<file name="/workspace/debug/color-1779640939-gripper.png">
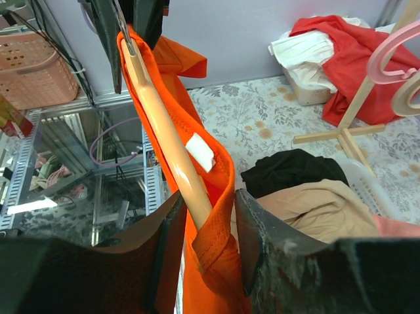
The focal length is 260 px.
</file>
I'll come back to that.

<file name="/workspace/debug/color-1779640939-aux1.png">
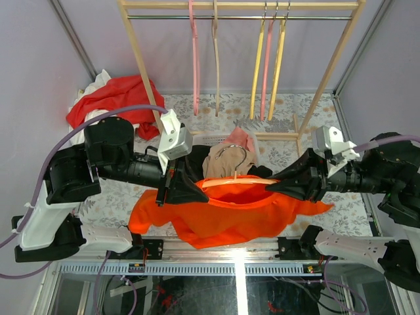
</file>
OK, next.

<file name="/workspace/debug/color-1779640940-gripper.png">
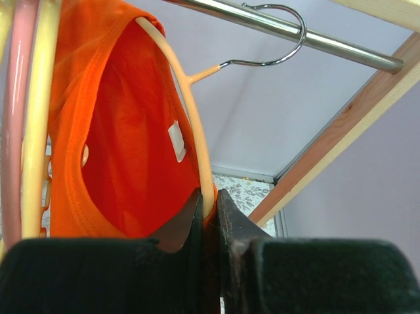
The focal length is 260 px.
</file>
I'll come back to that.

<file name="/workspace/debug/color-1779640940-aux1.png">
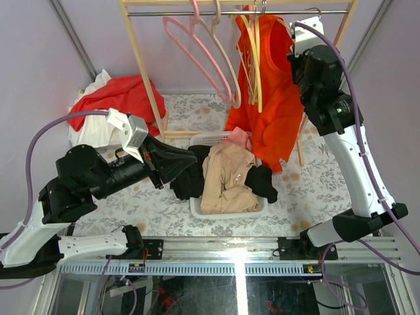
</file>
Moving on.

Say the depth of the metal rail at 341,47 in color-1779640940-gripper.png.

around 18.0 centimeters

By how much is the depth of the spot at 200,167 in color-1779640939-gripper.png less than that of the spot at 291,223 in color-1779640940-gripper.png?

60.7 centimeters

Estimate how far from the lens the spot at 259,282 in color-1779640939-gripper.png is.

around 7.9 centimeters

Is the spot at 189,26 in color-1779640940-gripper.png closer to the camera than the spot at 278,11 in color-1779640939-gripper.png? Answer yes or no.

yes

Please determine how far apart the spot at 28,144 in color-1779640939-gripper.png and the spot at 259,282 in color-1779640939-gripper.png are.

around 91.3 centimeters

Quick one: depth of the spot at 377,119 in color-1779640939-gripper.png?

around 75.4 centimeters

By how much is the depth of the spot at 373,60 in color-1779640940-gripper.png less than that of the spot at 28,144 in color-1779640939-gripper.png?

58.1 centimeters

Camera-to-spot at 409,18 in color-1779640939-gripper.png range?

around 45.9 centimeters

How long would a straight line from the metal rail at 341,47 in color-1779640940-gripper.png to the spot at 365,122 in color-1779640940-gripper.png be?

around 9.2 centimeters

